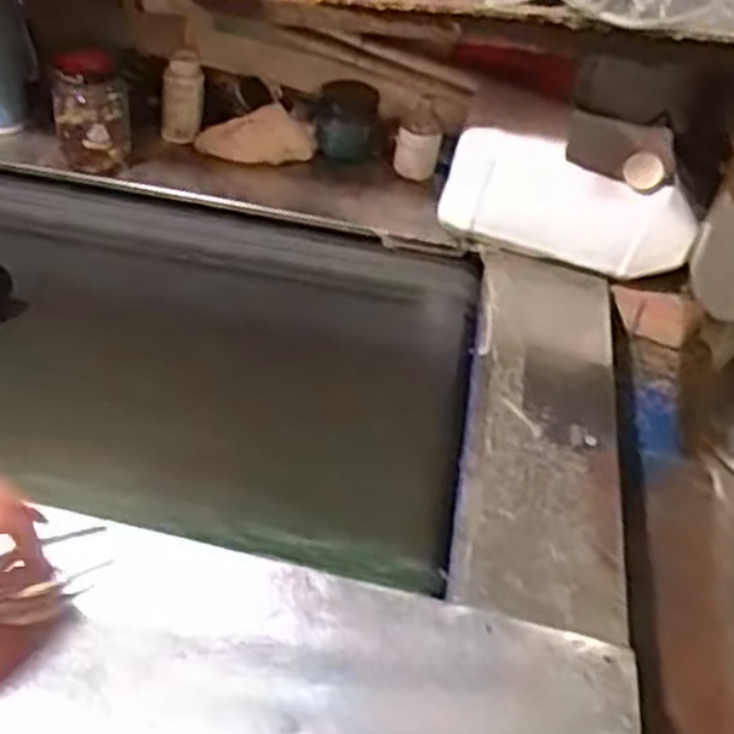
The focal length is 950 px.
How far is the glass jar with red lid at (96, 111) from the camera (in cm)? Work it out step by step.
Edges: (86, 47), (98, 174)
True size ≈ 14.5 cm
Apparent size = √((98 − 86)² + (174 − 47)²) = 128 px
Depth = focal length × true size / apparent size = 950 × 14.5 / 128 = 107.6 cm
